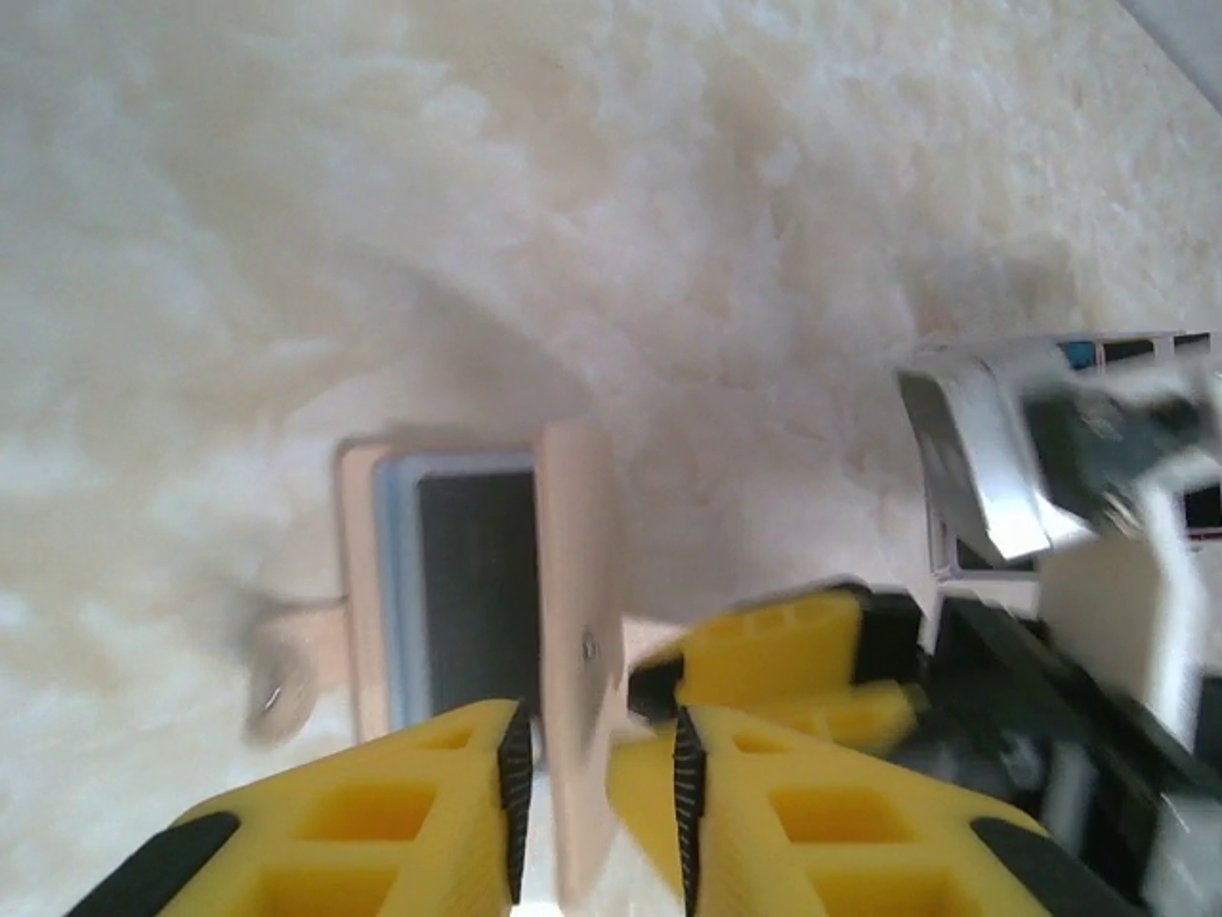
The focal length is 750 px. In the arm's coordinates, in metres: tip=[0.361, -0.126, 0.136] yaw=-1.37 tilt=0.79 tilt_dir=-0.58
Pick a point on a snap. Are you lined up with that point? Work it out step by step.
Snap: at (287, 669)
Where the gripper would land if it went straight down: (328, 626)
Offset right in the image ≈ -0.010 m
Offset up in the image ≈ -0.010 m
Image right, in the arm's axes = (cos(yaw), sin(yaw)) = (cos(-1.37), sin(-1.37)) = (0.199, -0.980)
Image up, in the arm's axes = (-sin(yaw), cos(yaw)) = (0.980, 0.199)
Move = offset right * image right + offset up * image up = -0.010 * (0.199, -0.980) + (-0.010) * (0.980, 0.199) = (-0.012, 0.008) m
Target = tip + move = (0.361, -0.126) + (-0.012, 0.008) = (0.349, -0.118) m
Length of the move = sqrt((-0.012)^2 + 0.008^2) = 0.014 m
Lined up (within 0.02 m)? 0.014 < 0.02, so yes
